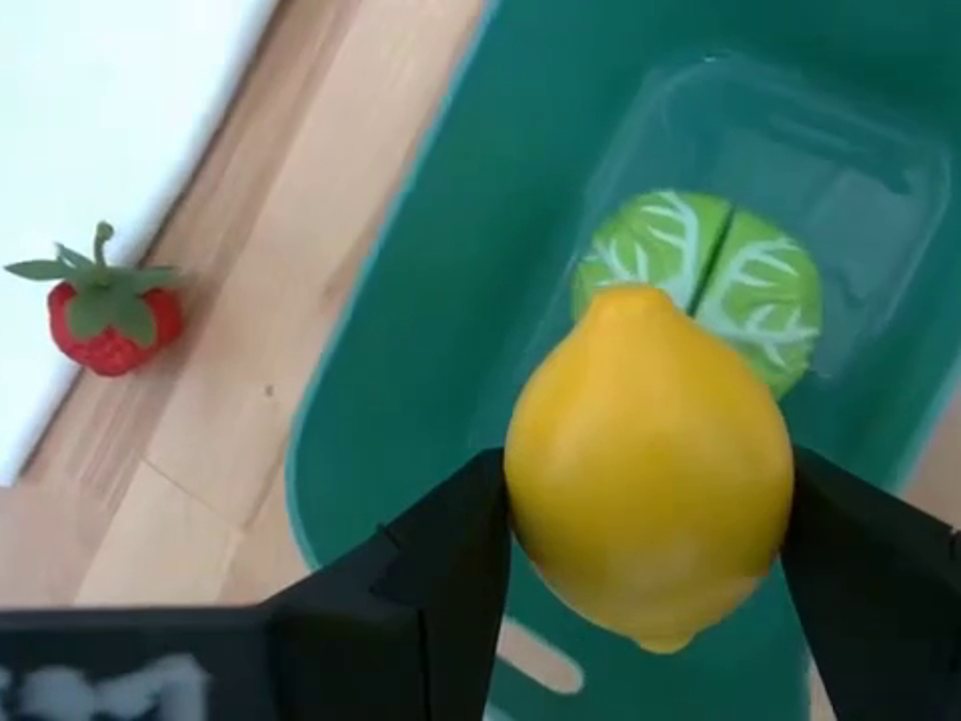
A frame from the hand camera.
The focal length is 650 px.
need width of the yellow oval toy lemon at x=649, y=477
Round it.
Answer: 4 cm
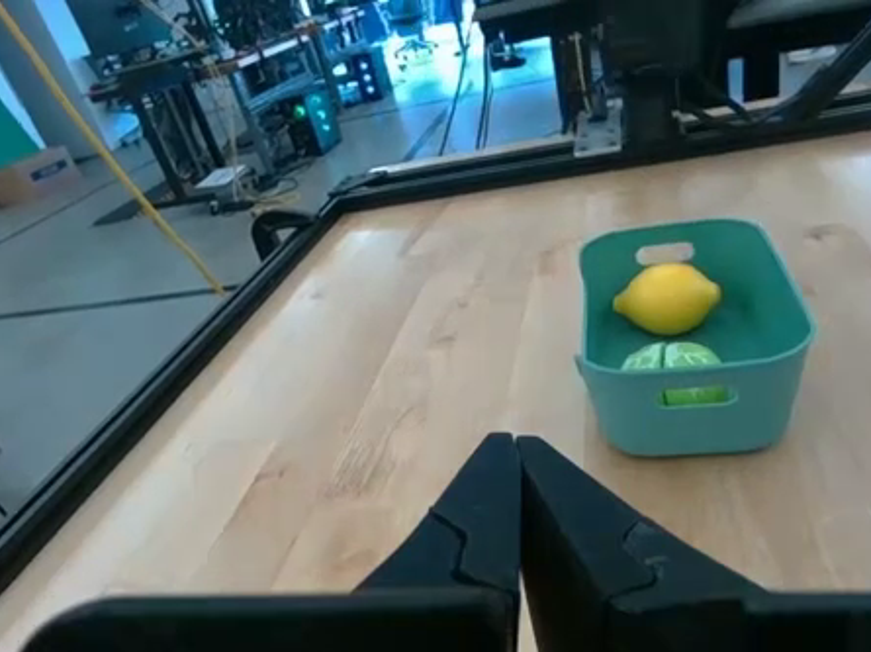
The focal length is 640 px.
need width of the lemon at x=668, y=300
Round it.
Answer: 4 cm
